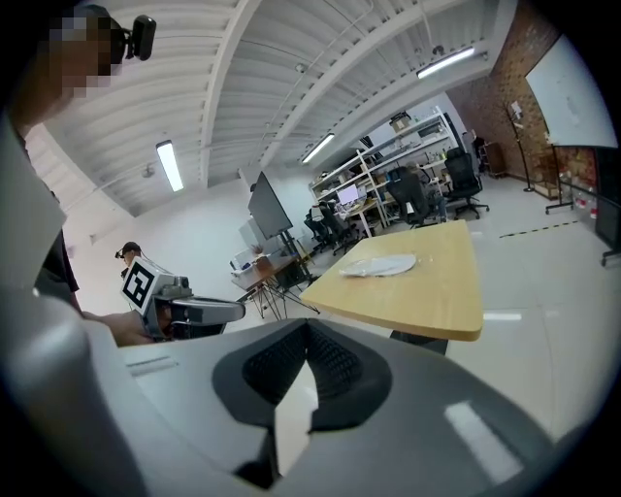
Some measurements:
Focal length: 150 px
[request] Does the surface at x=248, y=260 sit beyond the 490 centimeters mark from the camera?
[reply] no
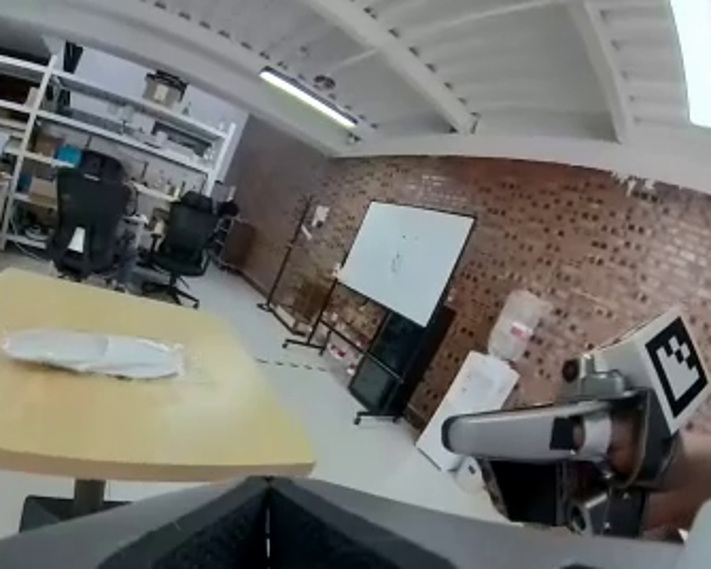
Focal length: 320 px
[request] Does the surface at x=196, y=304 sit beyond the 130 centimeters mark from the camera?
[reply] yes
